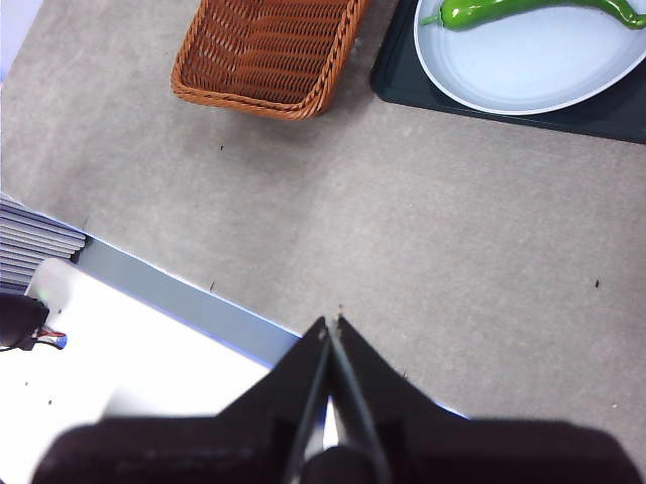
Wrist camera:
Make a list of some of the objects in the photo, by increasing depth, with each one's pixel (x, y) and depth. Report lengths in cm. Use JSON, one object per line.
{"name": "white oval plate", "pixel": [547, 58], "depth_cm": 38.4}
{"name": "black tray", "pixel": [398, 77], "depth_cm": 44.3}
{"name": "brown wicker basket", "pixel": [277, 58], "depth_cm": 50.0}

